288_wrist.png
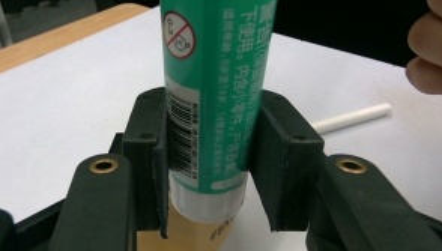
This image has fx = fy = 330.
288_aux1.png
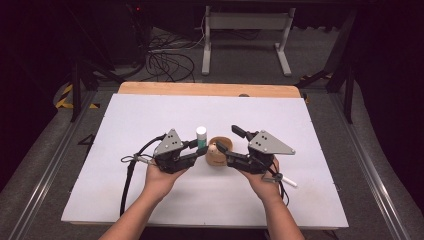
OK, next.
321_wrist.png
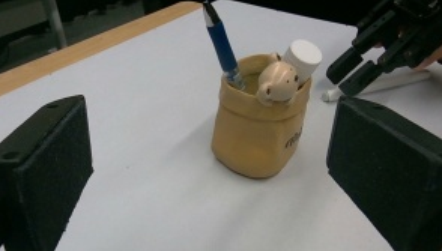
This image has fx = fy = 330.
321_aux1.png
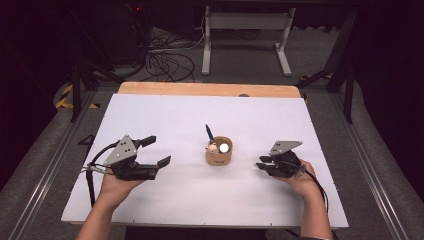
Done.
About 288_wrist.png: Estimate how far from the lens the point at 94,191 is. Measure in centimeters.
6.4
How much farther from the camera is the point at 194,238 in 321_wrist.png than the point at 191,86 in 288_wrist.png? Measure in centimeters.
15.1
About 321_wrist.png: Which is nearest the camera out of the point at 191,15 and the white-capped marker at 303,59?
white-capped marker at 303,59
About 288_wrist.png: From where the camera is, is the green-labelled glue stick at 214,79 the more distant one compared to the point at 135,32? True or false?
False.
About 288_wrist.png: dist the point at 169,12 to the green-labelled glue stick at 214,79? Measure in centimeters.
1.9
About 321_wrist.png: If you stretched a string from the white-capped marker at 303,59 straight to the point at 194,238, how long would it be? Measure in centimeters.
15.2
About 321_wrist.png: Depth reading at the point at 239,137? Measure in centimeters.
26.5
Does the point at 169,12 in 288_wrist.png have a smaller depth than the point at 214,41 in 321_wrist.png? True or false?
True.
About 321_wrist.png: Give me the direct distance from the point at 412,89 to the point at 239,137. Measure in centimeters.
26.0
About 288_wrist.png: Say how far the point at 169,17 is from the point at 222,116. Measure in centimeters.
2.9
